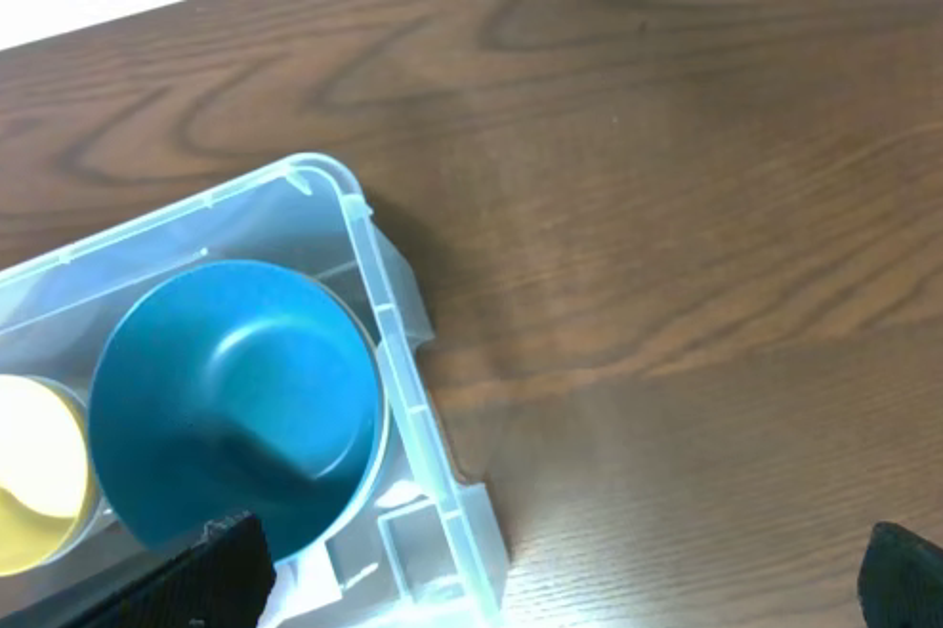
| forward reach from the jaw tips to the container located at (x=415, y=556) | 243mm |
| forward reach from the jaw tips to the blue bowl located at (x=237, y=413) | 268mm |
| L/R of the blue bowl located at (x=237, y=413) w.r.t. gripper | left |
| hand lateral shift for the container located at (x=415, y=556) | left by 95mm |
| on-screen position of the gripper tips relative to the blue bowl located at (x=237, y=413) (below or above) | below |
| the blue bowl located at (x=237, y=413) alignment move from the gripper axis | left by 206mm, down by 135mm |
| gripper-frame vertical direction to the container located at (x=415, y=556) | down |
